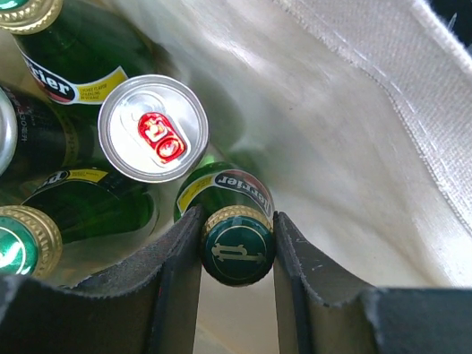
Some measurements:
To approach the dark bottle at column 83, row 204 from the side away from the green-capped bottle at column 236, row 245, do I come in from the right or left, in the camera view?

left

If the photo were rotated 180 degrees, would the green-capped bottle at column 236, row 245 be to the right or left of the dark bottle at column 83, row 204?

left

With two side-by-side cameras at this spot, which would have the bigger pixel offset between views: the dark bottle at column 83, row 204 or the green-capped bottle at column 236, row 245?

the green-capped bottle

